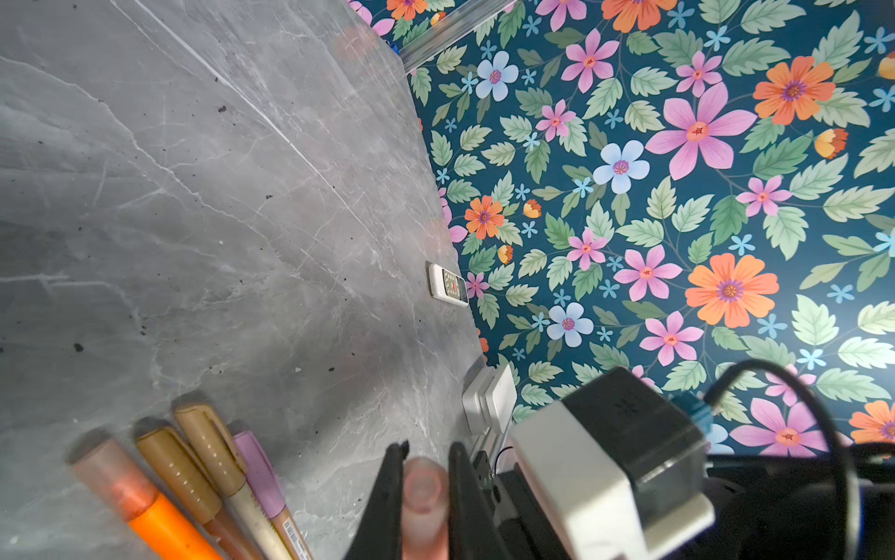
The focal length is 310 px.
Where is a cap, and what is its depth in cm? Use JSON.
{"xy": [262, 477], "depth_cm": 20.6}
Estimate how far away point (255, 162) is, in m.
0.27
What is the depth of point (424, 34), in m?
0.65
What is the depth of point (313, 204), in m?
0.32
